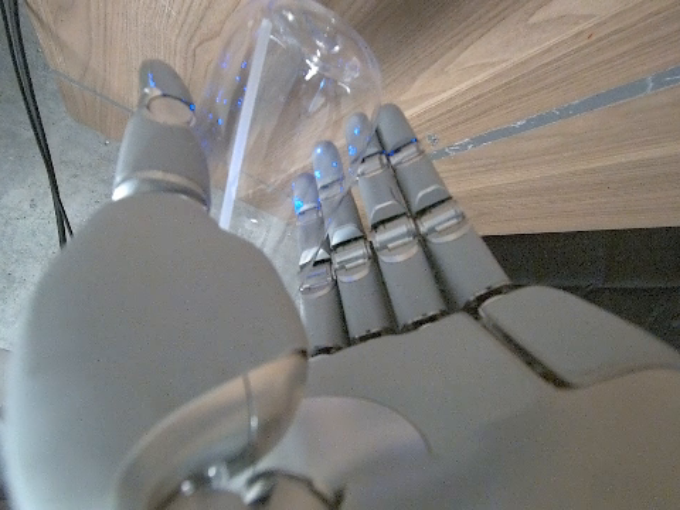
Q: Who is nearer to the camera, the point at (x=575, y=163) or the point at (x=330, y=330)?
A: the point at (x=330, y=330)
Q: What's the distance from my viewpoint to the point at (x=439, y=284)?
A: 100 millimetres
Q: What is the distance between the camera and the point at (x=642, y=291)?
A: 434 millimetres
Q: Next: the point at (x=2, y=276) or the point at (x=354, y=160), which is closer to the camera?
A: the point at (x=354, y=160)
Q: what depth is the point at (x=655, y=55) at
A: 240 millimetres
